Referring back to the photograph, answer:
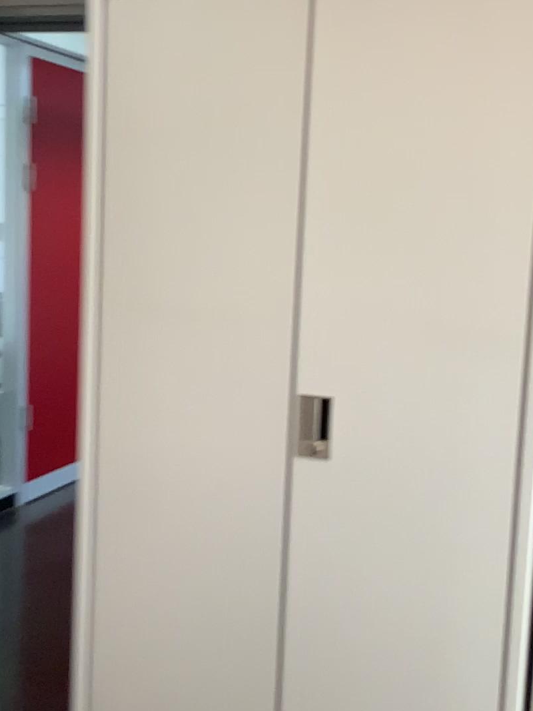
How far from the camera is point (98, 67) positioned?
2261 millimetres

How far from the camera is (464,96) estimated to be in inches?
79.2

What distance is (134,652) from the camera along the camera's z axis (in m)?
2.38

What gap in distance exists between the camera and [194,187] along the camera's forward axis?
7.27ft

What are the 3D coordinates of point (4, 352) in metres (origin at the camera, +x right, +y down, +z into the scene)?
(-1.22, -0.02, 4.91)

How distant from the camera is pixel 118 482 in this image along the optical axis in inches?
92.3

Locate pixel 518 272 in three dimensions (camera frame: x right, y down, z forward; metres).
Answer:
(0.47, -0.16, 2.01)

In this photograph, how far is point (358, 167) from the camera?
2091 millimetres

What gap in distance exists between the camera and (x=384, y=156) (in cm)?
207

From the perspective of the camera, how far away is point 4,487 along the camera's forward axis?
4.95 m

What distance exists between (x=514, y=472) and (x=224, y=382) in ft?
2.03

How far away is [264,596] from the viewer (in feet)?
7.41

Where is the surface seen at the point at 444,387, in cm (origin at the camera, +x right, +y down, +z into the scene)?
(35, 6, 208)

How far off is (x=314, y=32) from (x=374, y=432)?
80 cm
